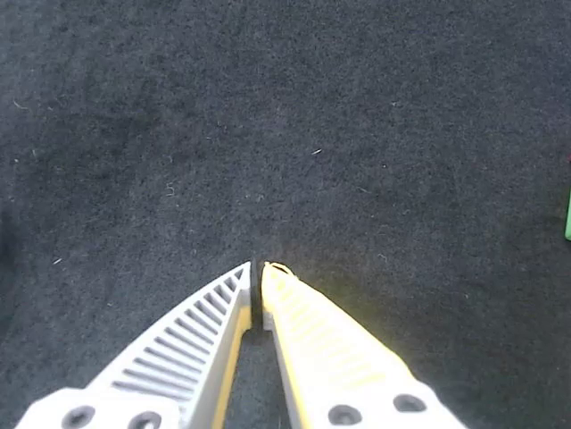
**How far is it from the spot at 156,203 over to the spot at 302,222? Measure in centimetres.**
6.1 centimetres

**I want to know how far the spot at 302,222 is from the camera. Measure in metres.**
0.163 metres

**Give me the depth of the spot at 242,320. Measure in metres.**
0.119 metres

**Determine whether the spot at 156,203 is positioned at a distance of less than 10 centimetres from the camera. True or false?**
false

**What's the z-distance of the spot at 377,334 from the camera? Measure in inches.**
5.9 inches

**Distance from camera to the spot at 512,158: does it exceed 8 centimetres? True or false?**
true

